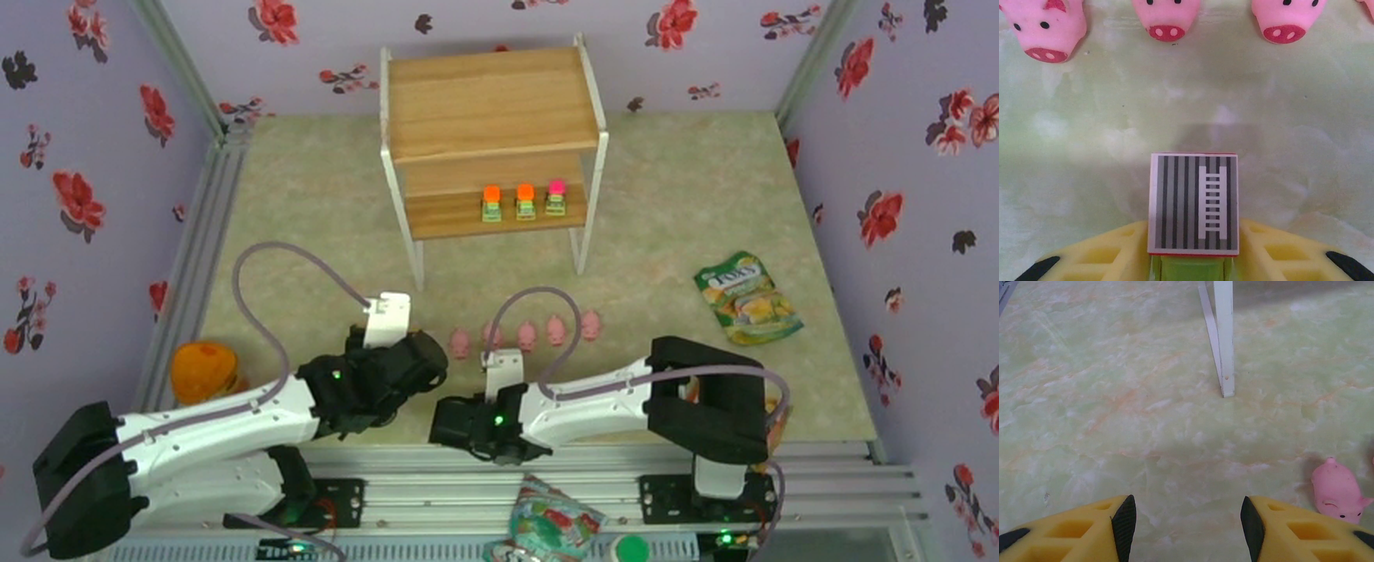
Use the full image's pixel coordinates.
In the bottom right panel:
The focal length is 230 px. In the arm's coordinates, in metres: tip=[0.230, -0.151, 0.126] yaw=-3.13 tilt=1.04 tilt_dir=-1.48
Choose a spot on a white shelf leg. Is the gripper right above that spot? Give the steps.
White shelf leg: pixel (1224, 339)
Where the gripper would land: (1207, 524)
Error right in the picture ~ 0.022 m
Error up in the picture ~ 0.123 m
Picture right, in the arm's axes = (cos(yaw), sin(yaw)) = (cos(-3.13), sin(-3.13)) = (-1.000, -0.012)
Picture up, in the arm's axes = (-sin(yaw), cos(yaw)) = (0.012, -1.000)
Move = error right * picture right + error up * picture up = 0.022 * (-1.000, -0.012) + 0.123 * (0.012, -1.000) = (-0.021, -0.123) m
Target = tip + move = (0.230, -0.151) + (-0.021, -0.123) = (0.209, -0.274) m
Length of the move = sqrt((-0.021)**2 + (-0.123)**2) = 0.125 m
Lined up (within 0.02 m)? 0.125 >= 0.02, so no
